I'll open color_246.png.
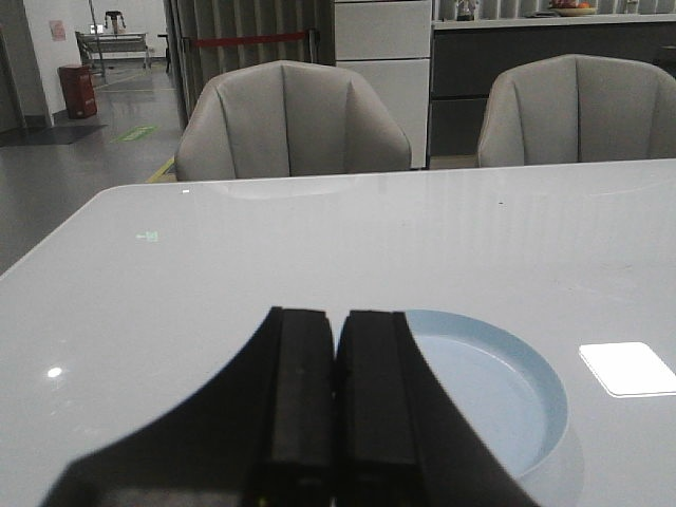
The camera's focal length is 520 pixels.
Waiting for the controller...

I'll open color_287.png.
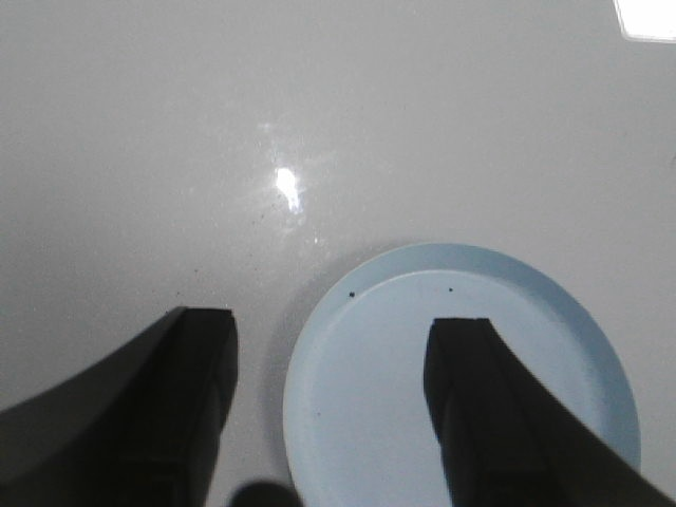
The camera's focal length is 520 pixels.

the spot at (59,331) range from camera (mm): 292
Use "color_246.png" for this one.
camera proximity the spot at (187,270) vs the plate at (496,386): plate at (496,386)
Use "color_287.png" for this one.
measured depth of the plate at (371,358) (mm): 293
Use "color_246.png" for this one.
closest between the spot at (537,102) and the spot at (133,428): spot at (133,428)
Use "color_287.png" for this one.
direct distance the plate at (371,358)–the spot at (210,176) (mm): 153
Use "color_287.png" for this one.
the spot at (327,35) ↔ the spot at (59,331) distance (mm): 267
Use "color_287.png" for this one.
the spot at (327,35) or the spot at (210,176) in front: spot at (210,176)
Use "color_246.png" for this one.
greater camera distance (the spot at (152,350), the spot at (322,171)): spot at (322,171)
